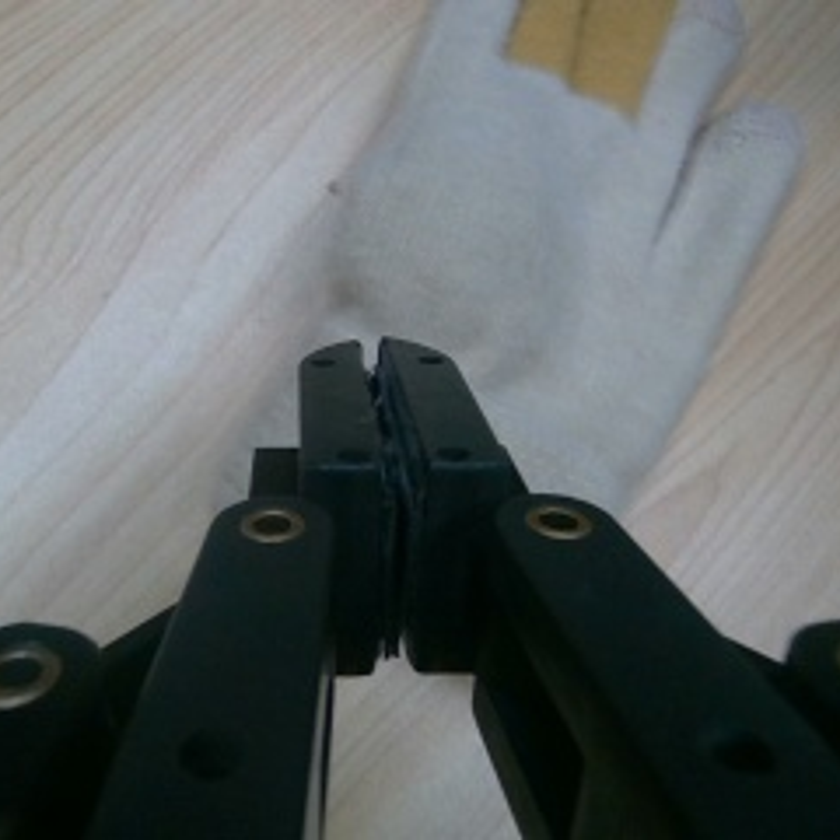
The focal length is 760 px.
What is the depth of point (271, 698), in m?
0.055
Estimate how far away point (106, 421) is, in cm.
17.0
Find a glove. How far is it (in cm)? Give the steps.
Position in the image: (558, 218)
Opposite edges: (390, 115), (734, 297)
Size in the image = sqrt((734 - 390)**2 + (297 - 115)**2) = 389 px
True size ~ 9.7 cm
Depth = focal length * true size / size in the image = 760 * 9.7 / 389 = 19.0 cm
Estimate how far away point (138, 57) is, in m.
0.201
